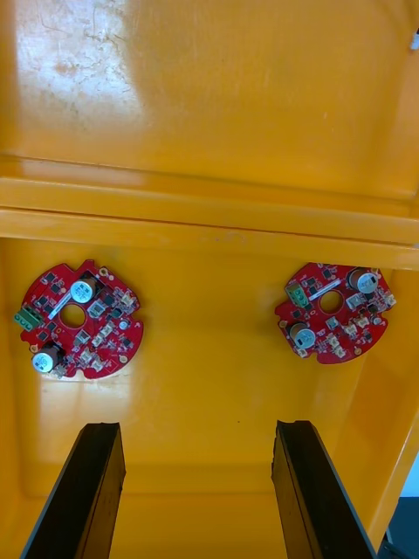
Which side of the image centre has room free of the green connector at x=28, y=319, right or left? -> Right.
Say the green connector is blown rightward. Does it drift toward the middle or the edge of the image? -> The middle.
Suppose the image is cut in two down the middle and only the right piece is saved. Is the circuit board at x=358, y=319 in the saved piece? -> Yes.
